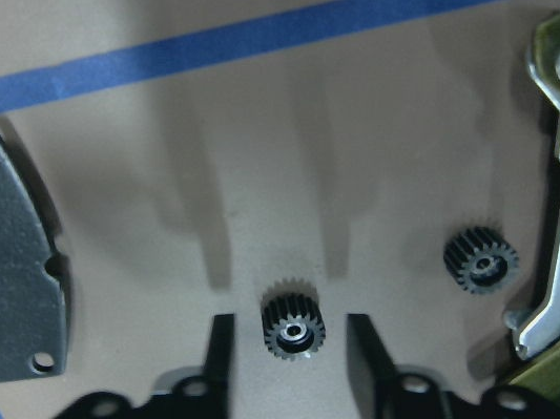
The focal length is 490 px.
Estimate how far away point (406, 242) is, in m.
0.182
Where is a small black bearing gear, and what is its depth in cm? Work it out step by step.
Location: (479, 260)
Edge pixels: (457, 283), (502, 238)
Size in the image = √((502 - 457)² + (283 - 238)²) = 64 px
True size ≈ 2.3 cm
Distance from the camera = focal length · true size / size in the image = 490 · 2.3 / 64 = 17.6 cm
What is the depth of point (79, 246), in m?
0.173
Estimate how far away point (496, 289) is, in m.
0.189
